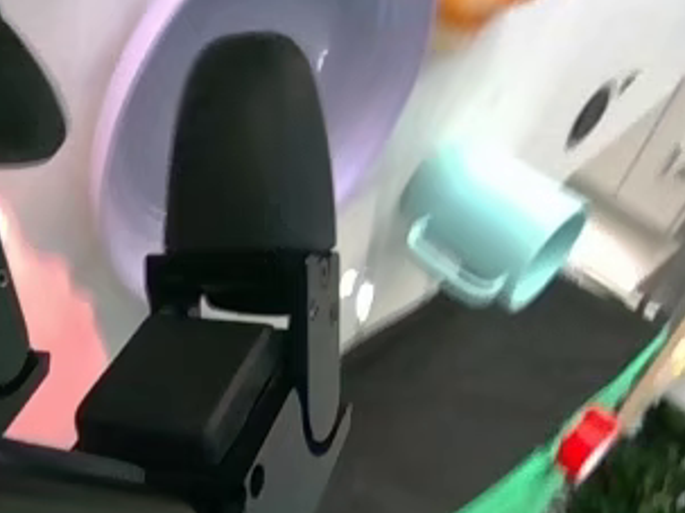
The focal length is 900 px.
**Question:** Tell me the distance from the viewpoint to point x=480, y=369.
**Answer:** 109.6 cm

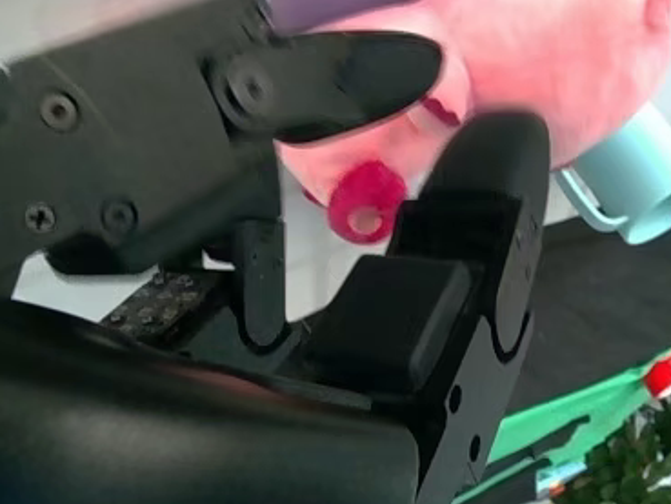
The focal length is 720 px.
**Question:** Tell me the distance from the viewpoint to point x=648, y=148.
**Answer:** 47.7 cm

